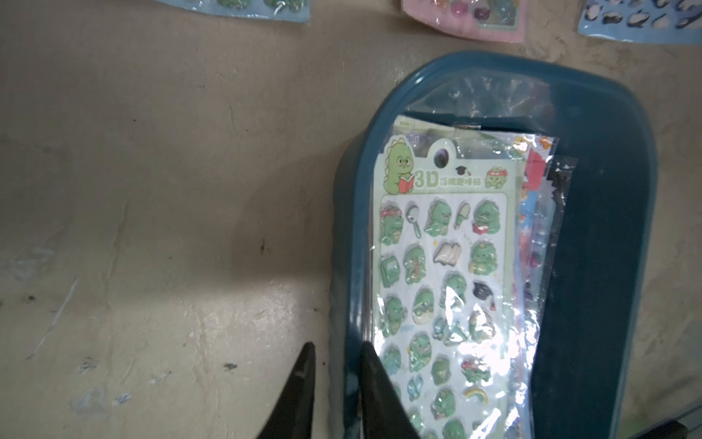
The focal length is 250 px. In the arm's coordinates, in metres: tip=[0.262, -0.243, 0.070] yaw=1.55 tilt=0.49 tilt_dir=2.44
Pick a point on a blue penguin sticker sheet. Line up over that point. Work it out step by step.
Blue penguin sticker sheet: pixel (608, 15)
Spot straight below the gripper: (339, 351)
Error right in the picture ≈ 0.233 m
Error up in the picture ≈ 0.182 m
Picture right, in the arm's axes = (cos(yaw), sin(yaw)) = (cos(1.55), sin(1.55)) = (0.021, 1.000)
Picture up, in the arm's axes = (-sin(yaw), cos(yaw)) = (-1.000, 0.021)
Move = error right × picture right + error up × picture up = 0.233 × (0.021, 1.000) + 0.182 × (-1.000, 0.021) = (-0.177, 0.237) m
Target = tip + move = (0.262, -0.243) + (-0.177, 0.237) = (0.085, -0.006) m
Distance to move = √((-0.177)² + 0.237²) = 0.296 m
Lined up before the move (within 0.02 m)? 0.296 ≥ 0.02, so no
